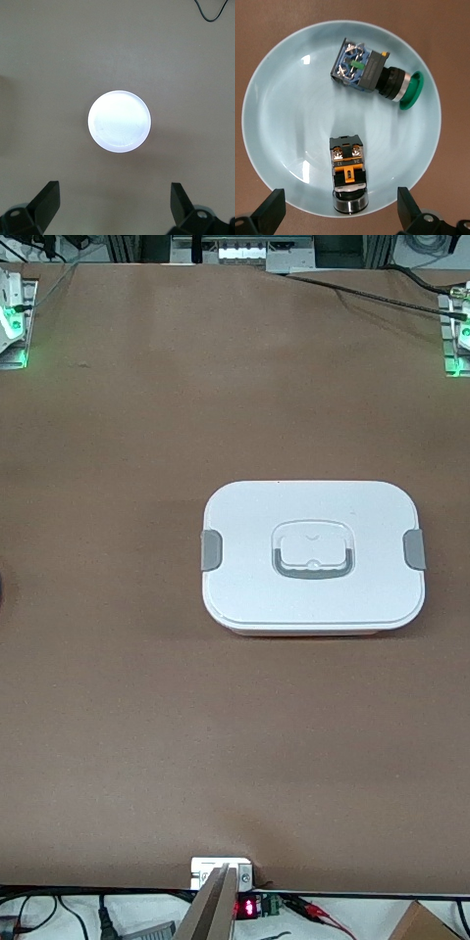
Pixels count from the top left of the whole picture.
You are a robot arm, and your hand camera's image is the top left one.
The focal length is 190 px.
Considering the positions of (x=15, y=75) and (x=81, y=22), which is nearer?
(x=81, y=22)

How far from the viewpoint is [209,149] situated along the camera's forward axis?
565 mm

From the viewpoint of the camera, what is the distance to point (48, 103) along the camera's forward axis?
1.942 feet

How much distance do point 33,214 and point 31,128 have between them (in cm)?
53.9

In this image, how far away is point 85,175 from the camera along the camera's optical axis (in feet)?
2.007

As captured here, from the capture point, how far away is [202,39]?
52.7 cm

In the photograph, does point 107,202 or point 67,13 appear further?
point 107,202

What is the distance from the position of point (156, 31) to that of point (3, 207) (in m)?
0.749

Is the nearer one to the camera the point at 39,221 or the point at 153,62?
the point at 39,221

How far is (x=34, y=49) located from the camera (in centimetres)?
57.4

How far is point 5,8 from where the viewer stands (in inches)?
22.28

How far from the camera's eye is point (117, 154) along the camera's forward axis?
1.949 ft

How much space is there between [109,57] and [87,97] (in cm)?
13.8

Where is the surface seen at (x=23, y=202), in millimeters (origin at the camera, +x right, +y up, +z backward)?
(-310, -282, -643)

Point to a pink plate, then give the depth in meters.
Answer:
[119, 121], 0.576 meters

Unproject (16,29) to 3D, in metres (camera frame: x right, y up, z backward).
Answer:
(-0.295, 0.258, -0.571)

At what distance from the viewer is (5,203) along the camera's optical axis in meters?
0.650

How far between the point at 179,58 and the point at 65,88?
349 millimetres
